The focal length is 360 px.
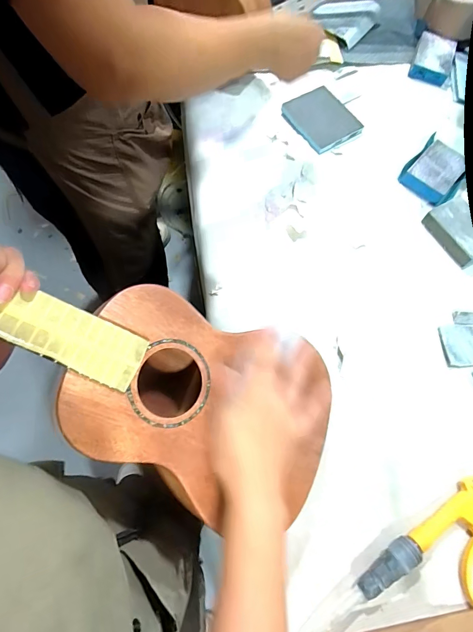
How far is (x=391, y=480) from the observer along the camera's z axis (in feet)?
1.430

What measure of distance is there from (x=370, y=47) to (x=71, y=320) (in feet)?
2.659

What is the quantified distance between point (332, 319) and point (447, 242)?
0.747 ft

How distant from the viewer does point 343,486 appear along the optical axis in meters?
0.435

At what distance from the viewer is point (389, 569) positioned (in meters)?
0.380

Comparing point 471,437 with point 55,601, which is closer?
point 55,601

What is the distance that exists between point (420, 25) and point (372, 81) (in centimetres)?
17.2

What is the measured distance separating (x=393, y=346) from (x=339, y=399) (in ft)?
0.354

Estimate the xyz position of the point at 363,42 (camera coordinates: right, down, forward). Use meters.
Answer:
(0.256, -0.548, 0.723)

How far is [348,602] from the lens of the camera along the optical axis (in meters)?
0.377

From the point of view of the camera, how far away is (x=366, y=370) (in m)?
0.478

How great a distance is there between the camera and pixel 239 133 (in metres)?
0.632

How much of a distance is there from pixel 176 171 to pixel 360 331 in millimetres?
1223

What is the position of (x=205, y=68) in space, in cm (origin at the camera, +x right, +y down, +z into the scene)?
(-3.4, -26.9, 39.1)

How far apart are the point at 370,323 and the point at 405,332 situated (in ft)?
0.160

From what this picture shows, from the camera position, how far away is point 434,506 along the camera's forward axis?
41.8cm

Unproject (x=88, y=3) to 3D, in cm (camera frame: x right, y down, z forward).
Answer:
(-11.8, -24.9, 28.6)

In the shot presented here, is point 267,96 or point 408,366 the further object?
point 267,96

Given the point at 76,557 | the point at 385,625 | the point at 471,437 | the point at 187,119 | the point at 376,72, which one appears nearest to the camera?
the point at 76,557

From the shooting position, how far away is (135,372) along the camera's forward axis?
0.977ft

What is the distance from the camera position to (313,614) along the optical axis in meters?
0.377

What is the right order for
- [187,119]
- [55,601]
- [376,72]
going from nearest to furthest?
[55,601] < [187,119] < [376,72]

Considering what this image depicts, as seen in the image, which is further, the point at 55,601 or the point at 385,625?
the point at 385,625
